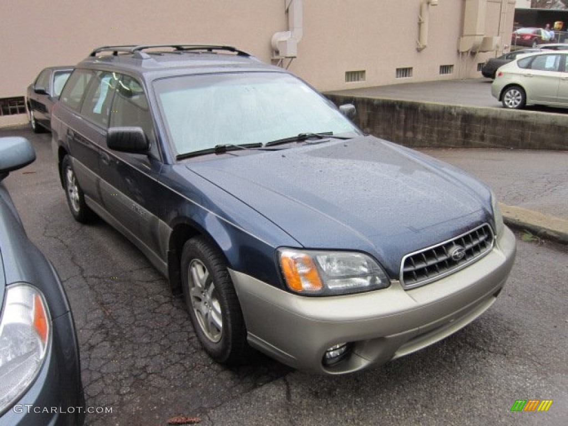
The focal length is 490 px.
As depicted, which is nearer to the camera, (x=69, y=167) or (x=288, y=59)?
(x=69, y=167)

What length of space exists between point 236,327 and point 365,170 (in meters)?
1.25

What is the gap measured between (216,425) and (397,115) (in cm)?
1071

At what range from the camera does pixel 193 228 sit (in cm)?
287

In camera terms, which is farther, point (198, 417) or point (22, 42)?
point (22, 42)

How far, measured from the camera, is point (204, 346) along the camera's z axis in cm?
287

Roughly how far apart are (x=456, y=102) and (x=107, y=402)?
14.1m

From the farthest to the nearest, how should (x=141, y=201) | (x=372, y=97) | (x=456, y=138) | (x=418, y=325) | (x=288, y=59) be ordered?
(x=288, y=59), (x=372, y=97), (x=456, y=138), (x=141, y=201), (x=418, y=325)

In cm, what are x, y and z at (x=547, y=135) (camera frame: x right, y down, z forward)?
(481, -141, 896)

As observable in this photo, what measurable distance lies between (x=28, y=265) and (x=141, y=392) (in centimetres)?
104

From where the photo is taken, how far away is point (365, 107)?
1298 cm

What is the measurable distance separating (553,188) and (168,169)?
4943mm

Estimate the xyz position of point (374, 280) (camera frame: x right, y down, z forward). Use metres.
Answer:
(0.41, 0.31, 2.26)

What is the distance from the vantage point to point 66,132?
4914 millimetres

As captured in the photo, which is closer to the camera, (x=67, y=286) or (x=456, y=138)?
(x=67, y=286)

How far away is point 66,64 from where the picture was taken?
1258 cm

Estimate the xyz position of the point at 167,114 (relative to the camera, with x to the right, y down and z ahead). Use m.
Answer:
(-0.78, -0.66, 3.31)

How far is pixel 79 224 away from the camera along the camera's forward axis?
5207mm

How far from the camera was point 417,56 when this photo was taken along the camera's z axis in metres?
21.3

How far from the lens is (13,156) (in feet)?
8.95

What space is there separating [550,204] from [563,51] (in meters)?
7.76

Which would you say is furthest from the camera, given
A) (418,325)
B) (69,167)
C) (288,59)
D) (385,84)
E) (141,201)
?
(385,84)

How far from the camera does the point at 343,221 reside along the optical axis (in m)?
2.42
